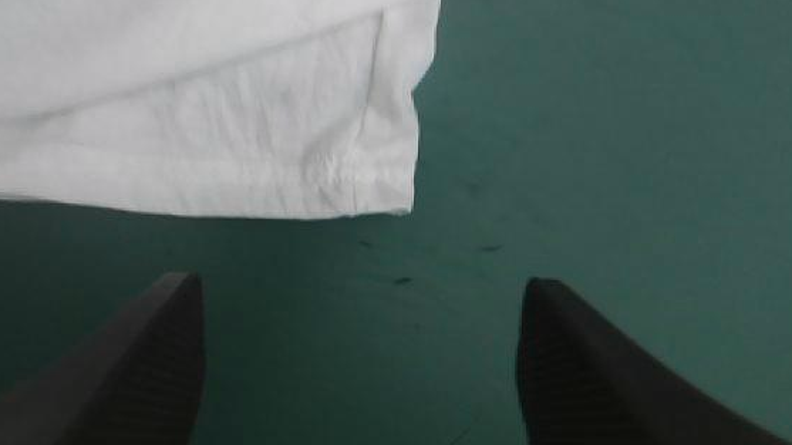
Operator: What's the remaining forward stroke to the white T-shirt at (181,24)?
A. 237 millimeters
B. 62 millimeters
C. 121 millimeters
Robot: C
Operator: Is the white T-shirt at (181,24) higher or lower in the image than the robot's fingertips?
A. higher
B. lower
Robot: A
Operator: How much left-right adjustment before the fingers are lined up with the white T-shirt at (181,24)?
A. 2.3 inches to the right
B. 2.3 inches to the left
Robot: B
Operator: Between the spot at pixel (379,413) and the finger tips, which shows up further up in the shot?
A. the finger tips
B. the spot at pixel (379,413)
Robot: A
